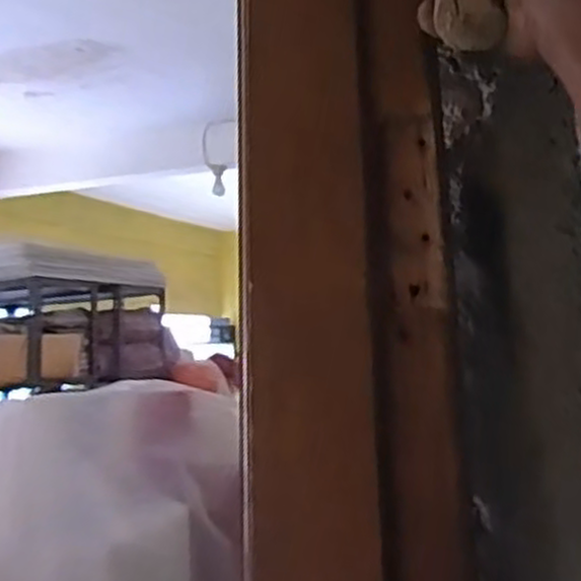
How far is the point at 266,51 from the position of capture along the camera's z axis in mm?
410

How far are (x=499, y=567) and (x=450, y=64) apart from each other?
28.4 cm

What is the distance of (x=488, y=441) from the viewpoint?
1.351 feet

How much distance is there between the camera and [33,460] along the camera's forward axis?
228.3cm

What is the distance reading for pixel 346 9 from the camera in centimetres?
40.2

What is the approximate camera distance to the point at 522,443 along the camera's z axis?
15.84 inches

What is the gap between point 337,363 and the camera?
384mm

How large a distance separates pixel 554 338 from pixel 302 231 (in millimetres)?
149

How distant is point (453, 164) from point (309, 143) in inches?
3.65

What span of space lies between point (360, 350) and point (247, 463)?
7.7 cm

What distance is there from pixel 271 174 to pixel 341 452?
144 millimetres

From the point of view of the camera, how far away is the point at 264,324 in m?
0.398

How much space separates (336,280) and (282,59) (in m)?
0.123

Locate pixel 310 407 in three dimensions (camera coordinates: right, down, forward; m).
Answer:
(0.012, 0.055, 0.388)

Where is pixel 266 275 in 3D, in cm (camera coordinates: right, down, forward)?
(-1.1, -0.9, 40.1)

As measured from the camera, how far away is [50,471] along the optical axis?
221.9cm

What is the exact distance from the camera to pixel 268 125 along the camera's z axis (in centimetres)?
40.4

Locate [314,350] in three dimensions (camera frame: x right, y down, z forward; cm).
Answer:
(1.4, 2.8, 38.8)
